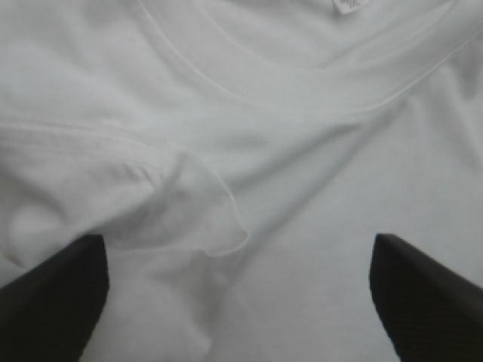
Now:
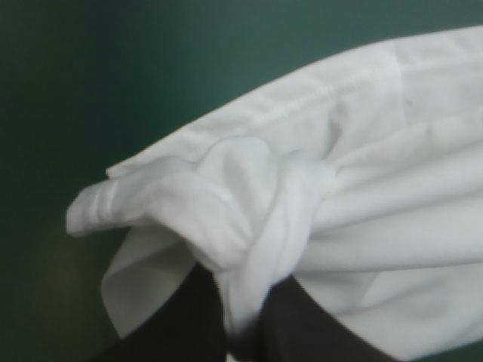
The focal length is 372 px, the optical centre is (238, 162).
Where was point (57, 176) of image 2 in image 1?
out of view
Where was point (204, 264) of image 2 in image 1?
on the gripper
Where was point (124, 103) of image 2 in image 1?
out of view
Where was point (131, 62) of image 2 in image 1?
out of view
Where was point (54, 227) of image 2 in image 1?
out of view
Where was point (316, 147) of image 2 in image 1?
out of view
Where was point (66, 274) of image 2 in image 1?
out of view
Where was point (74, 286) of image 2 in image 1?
out of view
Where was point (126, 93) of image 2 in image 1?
out of view
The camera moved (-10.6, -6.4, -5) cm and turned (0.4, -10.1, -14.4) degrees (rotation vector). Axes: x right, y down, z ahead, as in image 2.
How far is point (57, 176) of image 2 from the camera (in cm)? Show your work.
Same point in image 1: out of view, so can't triangulate
Depth by eye ≈ 20.4 cm
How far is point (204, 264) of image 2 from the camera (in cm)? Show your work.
Same point in image 1: it moves with the camera, so can't triangulate
Depth by eye ≈ 9.5 cm
